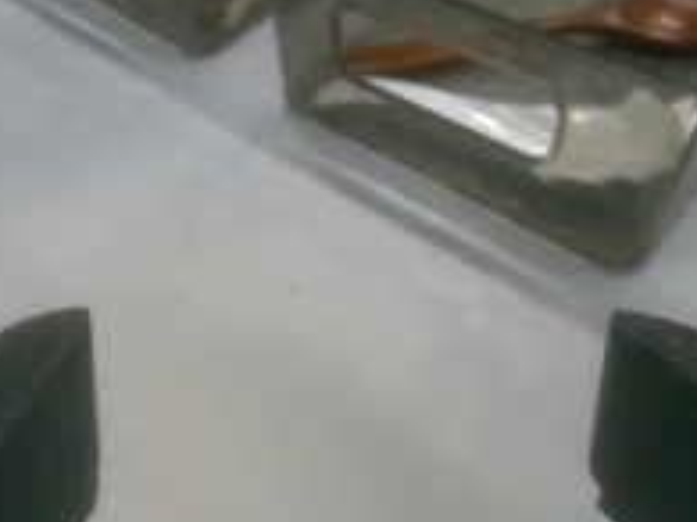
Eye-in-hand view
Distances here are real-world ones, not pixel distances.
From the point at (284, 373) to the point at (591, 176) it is 0.109 m.
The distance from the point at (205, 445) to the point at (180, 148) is 0.130 m.
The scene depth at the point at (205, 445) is 0.227 m.
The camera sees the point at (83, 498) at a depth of 0.087 m.
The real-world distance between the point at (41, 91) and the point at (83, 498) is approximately 0.285 m.
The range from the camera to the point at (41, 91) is 0.332 m.
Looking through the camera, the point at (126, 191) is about 0.293 m away.
